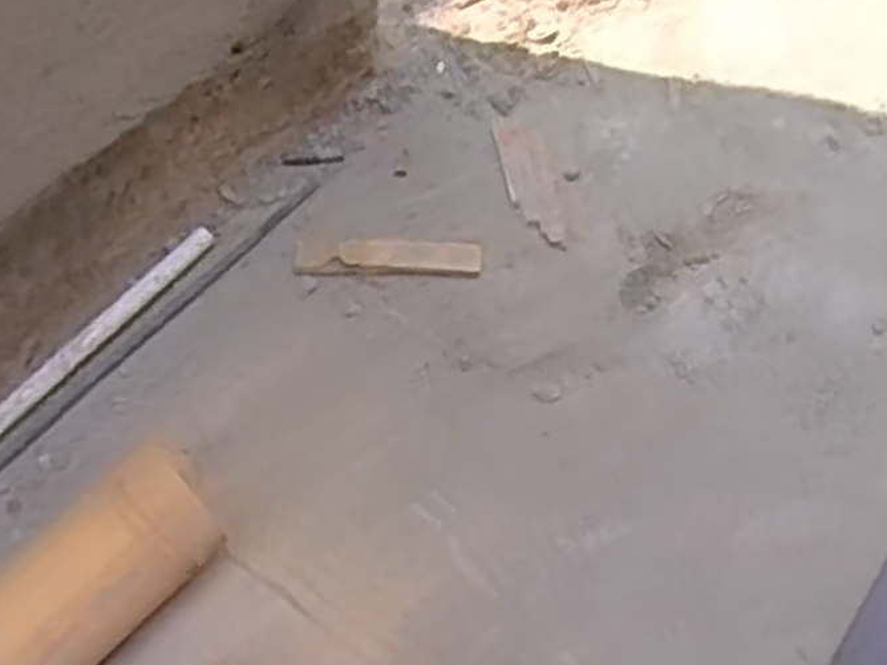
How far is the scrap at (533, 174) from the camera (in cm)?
83.8
